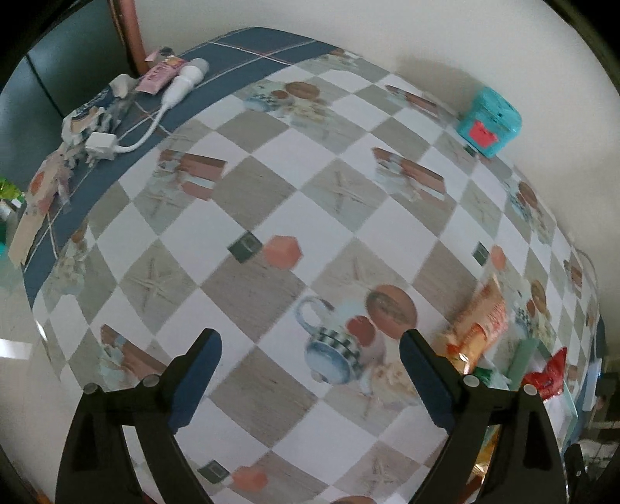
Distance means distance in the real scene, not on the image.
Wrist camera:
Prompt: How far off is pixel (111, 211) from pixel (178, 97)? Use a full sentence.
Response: Taking depth into account, pixel (178, 97) and pixel (111, 211) are 7.2 inches apart.

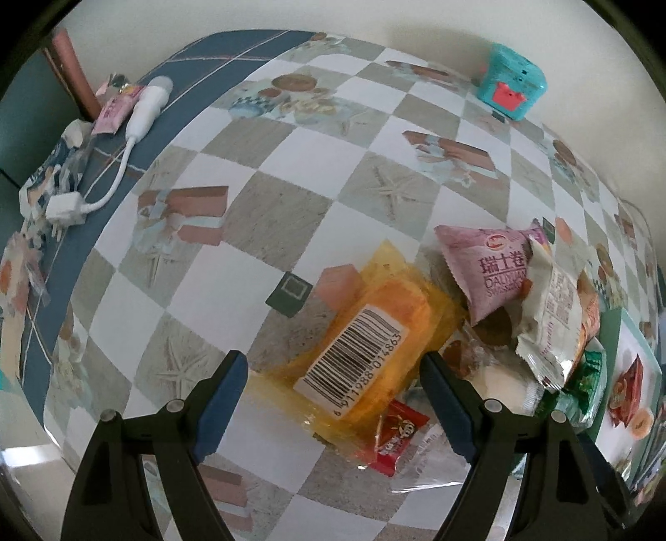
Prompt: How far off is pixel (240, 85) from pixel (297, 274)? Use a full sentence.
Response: Taking depth into account, pixel (297, 274) and pixel (240, 85) are 9.8 inches apart.

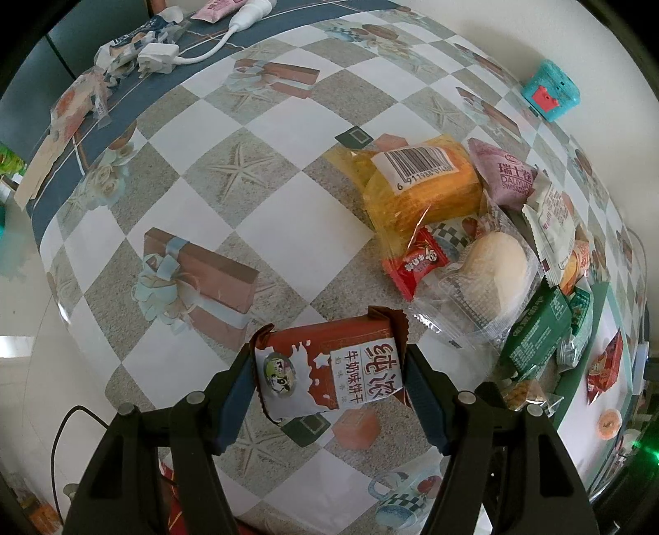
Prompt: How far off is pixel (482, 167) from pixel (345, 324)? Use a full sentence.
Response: Taking depth into account, pixel (345, 324) and pixel (482, 167) are 6.5 inches apart.

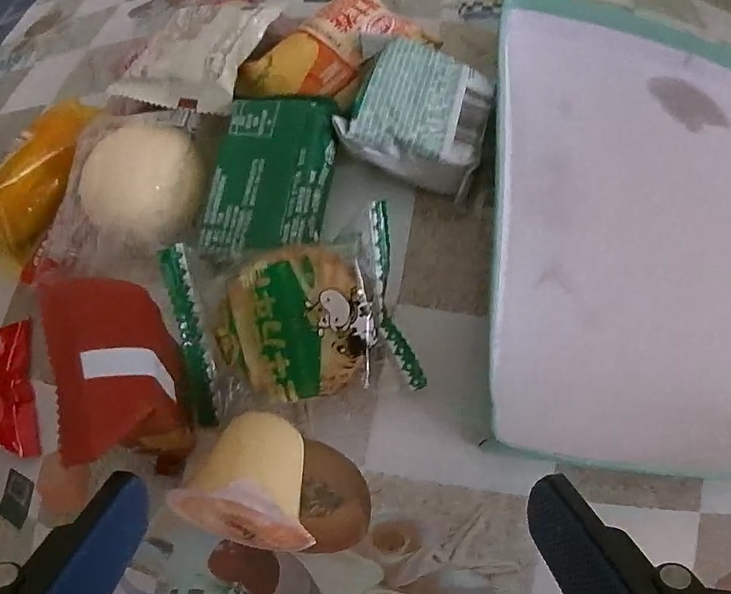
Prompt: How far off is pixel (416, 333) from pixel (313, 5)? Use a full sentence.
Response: Taking depth into account, pixel (313, 5) and pixel (416, 333) are 9.0 inches apart.

